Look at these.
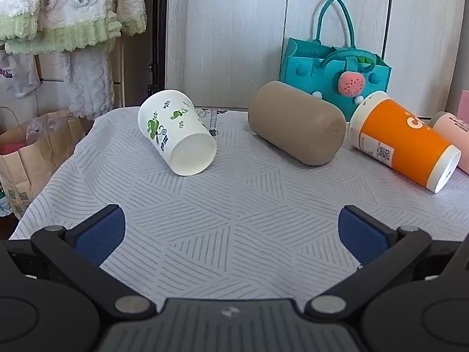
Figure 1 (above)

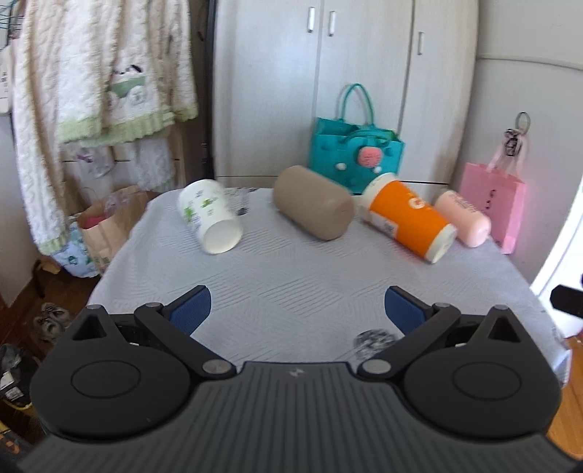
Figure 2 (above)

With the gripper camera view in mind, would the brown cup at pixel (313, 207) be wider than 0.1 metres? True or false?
False.
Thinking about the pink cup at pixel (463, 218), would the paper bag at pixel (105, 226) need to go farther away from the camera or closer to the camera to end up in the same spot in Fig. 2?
Closer.
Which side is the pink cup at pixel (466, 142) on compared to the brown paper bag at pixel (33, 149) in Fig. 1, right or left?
Right.
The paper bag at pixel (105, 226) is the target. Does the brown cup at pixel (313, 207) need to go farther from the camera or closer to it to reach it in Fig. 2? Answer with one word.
Farther.
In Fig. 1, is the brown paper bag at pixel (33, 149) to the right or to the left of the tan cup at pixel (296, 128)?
Left.
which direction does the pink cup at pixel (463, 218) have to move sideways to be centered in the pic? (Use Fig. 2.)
Left.
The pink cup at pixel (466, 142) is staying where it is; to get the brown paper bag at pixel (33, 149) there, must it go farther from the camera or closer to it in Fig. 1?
Closer.
